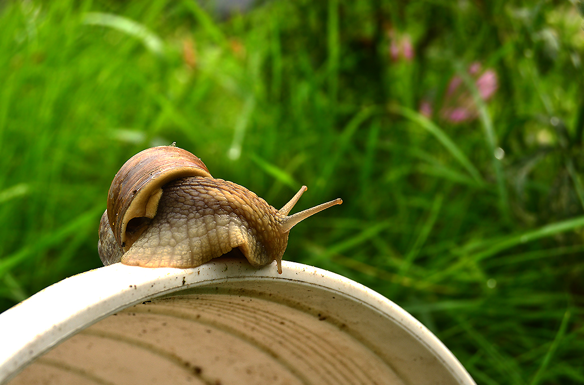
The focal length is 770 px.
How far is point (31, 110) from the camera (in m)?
0.407
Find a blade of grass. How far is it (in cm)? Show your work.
Location: (490, 142)
Endpoints: (460, 63), (510, 221)
Size in the image = sqrt((510 - 460)^2 + (221 - 63)^2) = 166 px
Actual size: about 7.8 cm
Distance = focal length * actual size / size in the image = 770 * 7.8 / 166 = 36.2 cm
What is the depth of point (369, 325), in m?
0.234
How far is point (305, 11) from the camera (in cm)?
44.6
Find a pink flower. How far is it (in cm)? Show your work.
Location: (463, 98)
Endpoints: (443, 118), (493, 69)
Size in the image = sqrt((493 - 443)^2 + (118 - 69)^2) = 70 px
Actual size: about 3.9 cm
Distance = focal length * actual size / size in the image = 770 * 3.9 / 70 = 42.9 cm
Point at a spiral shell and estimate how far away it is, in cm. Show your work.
Location: (145, 187)
Endpoints: (111, 228), (180, 148)
Size in the image = sqrt((180 - 111)^2 + (228 - 148)^2) = 106 px
Actual size: about 3.3 cm
Distance = focal length * actual size / size in the image = 770 * 3.3 / 106 = 24.0 cm
